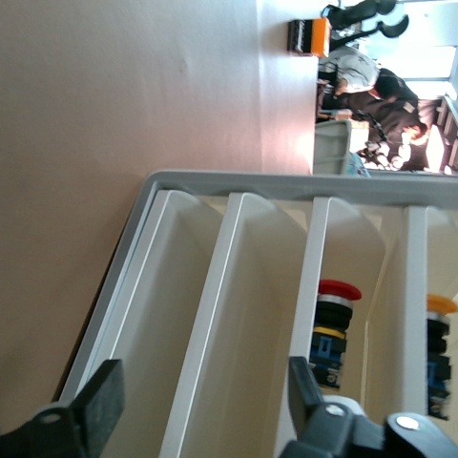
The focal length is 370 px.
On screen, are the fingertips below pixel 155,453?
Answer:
no
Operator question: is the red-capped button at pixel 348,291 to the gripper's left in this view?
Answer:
no
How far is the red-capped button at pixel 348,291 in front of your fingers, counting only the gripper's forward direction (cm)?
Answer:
around 11.7 cm
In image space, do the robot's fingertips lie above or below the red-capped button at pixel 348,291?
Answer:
below
